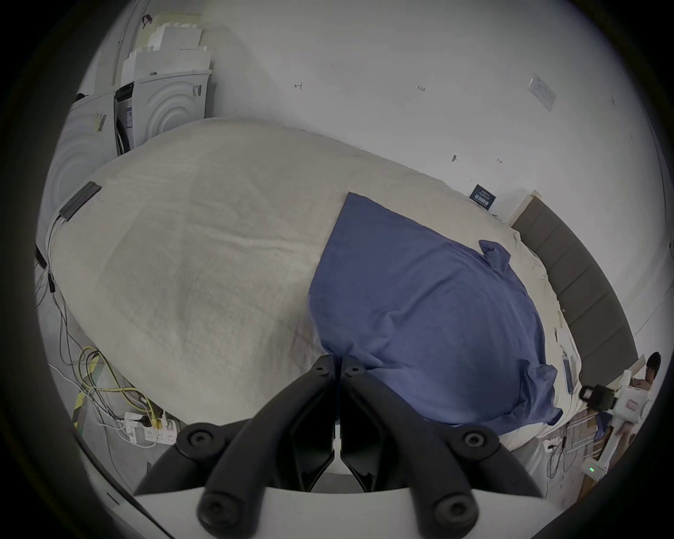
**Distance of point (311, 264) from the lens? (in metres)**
0.302

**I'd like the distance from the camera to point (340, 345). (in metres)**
0.230

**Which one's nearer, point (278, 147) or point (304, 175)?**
point (304, 175)

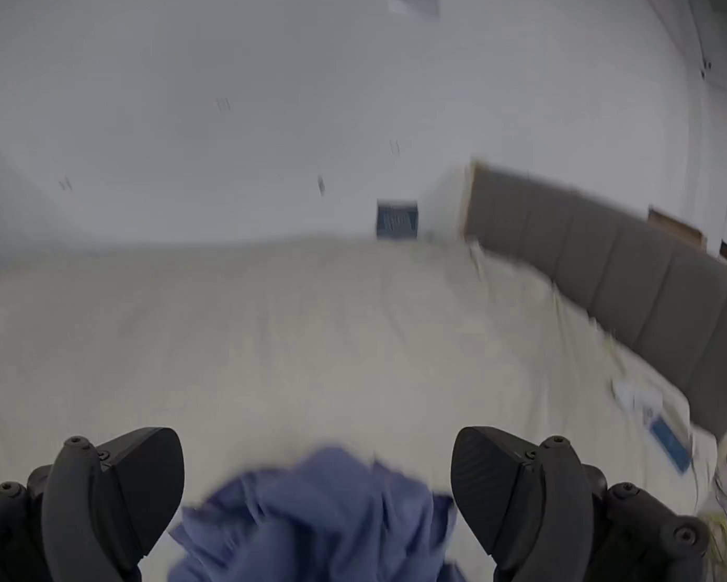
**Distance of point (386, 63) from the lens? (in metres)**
0.866

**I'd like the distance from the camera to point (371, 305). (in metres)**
0.636

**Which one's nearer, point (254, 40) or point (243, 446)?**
point (243, 446)

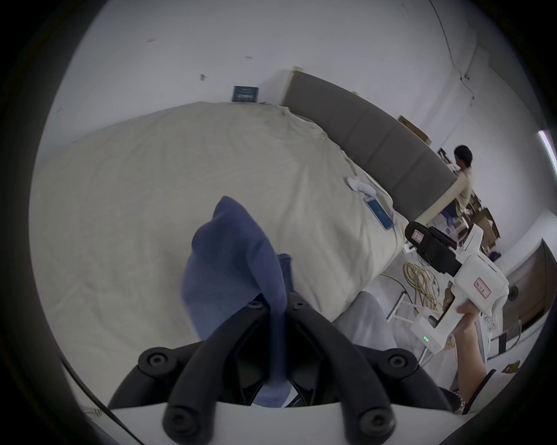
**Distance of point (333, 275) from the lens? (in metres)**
0.367

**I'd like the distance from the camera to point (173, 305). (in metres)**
0.231

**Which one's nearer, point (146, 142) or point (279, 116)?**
point (146, 142)

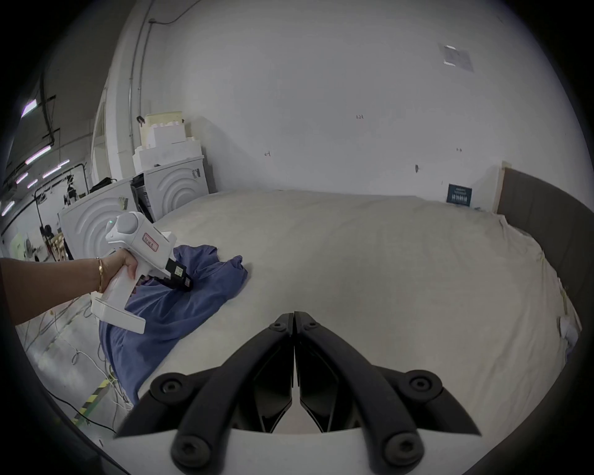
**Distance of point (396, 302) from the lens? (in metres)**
0.284

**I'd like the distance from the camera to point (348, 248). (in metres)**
0.455

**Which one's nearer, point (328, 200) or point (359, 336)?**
point (359, 336)

